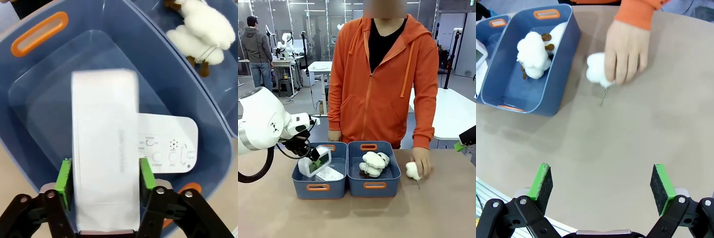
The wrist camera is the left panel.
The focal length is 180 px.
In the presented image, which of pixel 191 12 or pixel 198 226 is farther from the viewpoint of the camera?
pixel 191 12

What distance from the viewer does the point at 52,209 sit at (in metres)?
0.085

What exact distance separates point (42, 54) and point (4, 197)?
0.228 meters

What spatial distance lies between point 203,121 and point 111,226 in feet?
0.554

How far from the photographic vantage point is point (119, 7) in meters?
0.192

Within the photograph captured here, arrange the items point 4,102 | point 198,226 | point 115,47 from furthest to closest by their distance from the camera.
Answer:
1. point 115,47
2. point 4,102
3. point 198,226

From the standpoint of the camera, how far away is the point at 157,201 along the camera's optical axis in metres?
0.095

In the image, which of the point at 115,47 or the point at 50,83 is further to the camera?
the point at 115,47

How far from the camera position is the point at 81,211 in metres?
0.114

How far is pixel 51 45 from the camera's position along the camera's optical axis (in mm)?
228

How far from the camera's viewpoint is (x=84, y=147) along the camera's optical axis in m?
0.120

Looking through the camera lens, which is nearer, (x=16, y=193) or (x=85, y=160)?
(x=85, y=160)

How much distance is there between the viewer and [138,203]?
119mm

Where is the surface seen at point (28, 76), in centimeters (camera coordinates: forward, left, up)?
(23.6, 13.2, 6.4)

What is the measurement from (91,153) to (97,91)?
4.3 centimetres

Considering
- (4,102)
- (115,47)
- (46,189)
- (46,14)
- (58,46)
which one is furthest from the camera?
(115,47)

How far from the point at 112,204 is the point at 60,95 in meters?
0.177

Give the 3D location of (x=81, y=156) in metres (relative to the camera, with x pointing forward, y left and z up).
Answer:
(0.119, 0.025, -0.026)

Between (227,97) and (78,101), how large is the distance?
0.946 ft

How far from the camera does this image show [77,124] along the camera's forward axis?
122mm

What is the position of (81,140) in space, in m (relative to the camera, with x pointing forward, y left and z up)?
(0.120, 0.025, -0.015)

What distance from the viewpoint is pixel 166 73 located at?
0.713 feet

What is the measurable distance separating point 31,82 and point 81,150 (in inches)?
6.78
